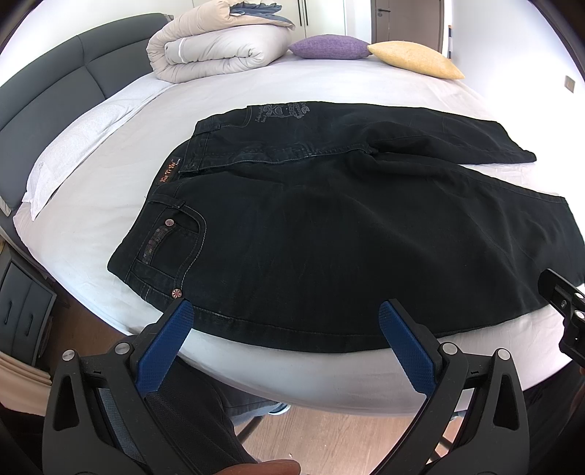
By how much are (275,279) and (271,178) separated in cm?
14.4

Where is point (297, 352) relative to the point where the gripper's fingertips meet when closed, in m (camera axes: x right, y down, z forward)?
(0.008, 0.061, 0.041)

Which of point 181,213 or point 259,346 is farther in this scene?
point 181,213

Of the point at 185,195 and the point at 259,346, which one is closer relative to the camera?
the point at 259,346

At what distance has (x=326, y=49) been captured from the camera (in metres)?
0.85

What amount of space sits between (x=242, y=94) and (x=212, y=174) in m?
0.46

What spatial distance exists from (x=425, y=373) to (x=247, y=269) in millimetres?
183

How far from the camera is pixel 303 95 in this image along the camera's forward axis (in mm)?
532

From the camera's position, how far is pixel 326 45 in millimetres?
845

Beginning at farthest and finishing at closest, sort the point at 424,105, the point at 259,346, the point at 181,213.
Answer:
1. the point at 424,105
2. the point at 181,213
3. the point at 259,346

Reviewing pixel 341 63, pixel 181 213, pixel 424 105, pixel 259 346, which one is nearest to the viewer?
pixel 259 346

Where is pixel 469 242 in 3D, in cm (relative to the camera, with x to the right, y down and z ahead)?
(20.9, 0.7, 20.2)

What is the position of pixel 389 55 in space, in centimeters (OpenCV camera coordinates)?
(45.8, -81.7, 70.6)

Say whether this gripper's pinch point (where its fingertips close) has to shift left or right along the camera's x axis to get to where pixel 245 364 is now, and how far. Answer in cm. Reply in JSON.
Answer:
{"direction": "left", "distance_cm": 3.7}

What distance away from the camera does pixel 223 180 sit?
0.29 metres

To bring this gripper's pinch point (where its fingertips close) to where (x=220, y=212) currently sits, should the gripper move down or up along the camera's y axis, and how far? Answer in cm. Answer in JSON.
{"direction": "up", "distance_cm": 6.3}

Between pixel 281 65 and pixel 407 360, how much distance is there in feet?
3.82

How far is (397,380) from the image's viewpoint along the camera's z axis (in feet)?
0.47

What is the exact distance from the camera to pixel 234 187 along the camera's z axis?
0.934 feet

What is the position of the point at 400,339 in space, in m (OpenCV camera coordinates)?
(0.050, 0.047, 0.086)

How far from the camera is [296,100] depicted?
1.669 ft

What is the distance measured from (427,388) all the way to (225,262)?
20.6 cm

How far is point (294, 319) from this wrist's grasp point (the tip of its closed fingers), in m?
0.07

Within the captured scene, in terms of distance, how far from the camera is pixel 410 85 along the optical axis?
0.60m

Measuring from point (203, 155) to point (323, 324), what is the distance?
1.028 ft

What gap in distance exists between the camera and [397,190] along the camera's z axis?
0.26 metres

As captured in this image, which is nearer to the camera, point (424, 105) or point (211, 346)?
point (211, 346)
